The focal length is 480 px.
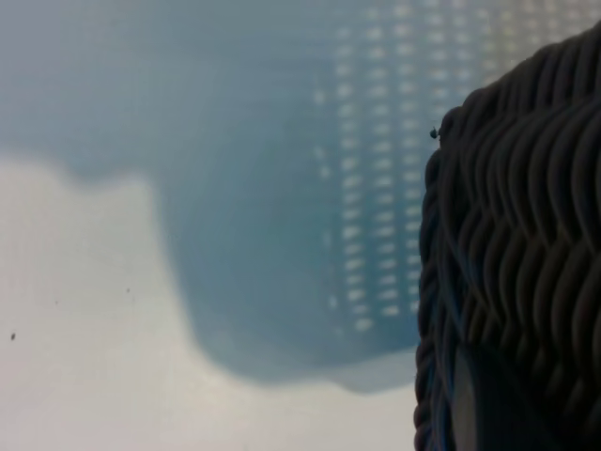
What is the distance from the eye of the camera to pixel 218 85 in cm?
22.4

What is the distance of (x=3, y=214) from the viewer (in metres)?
0.203

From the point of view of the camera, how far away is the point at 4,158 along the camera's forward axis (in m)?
0.198

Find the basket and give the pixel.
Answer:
[525,236]
